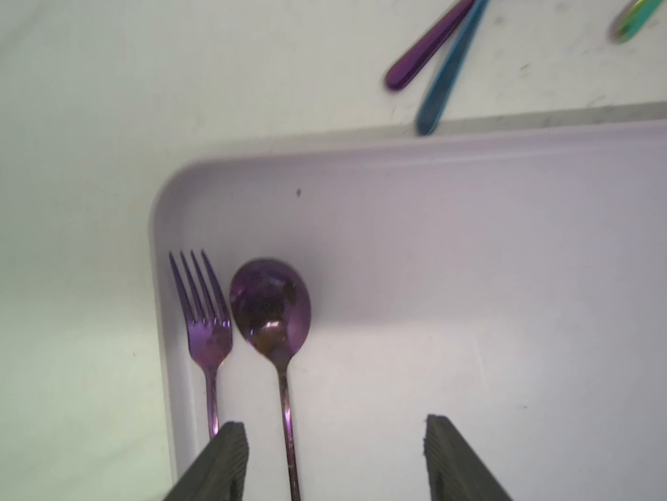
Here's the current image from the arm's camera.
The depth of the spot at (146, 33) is 5.9 inches.
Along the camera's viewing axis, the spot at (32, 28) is 5.8 inches out.
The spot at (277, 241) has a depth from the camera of 6.2 inches.
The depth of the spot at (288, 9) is 6.0 inches.
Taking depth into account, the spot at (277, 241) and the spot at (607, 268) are 6.5 inches apart.
